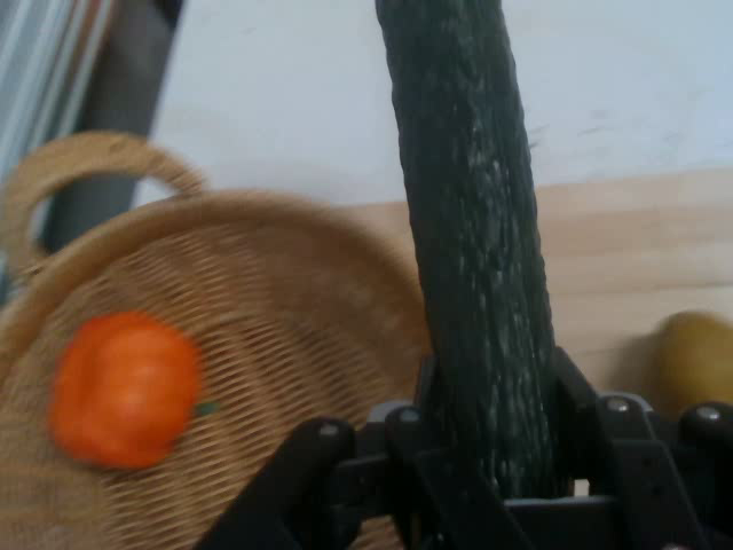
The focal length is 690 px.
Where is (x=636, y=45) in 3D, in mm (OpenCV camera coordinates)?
(167, -142, 434)

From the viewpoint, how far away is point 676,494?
0.102m

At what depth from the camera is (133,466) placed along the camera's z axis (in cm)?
35.5

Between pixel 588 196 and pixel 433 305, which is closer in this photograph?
pixel 433 305

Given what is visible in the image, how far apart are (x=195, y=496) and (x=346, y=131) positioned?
0.776ft

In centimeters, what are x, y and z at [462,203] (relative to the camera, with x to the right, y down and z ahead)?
(2.1, -1.6, 15.2)

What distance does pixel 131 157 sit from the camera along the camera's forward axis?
0.362m

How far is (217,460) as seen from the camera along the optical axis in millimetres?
374

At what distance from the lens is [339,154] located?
0.440 m

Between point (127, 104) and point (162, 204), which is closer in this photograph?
point (162, 204)

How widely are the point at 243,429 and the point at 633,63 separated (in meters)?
0.319

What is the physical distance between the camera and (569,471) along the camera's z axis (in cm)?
15.2

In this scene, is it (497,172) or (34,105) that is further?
(34,105)

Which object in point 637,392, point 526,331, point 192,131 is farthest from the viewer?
point 192,131

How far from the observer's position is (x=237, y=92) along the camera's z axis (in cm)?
46.9

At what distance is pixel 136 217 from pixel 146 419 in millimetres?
108

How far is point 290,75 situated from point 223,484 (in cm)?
26.6

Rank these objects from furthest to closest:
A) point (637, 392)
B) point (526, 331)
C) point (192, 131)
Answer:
point (192, 131), point (637, 392), point (526, 331)

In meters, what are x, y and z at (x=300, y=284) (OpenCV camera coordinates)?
(-0.038, 0.006, 0.391)

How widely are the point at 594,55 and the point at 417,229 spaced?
33.0 cm

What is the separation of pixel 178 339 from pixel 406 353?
0.122 m

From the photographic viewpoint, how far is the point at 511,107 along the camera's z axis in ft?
0.516

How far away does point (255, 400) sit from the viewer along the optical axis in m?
0.381
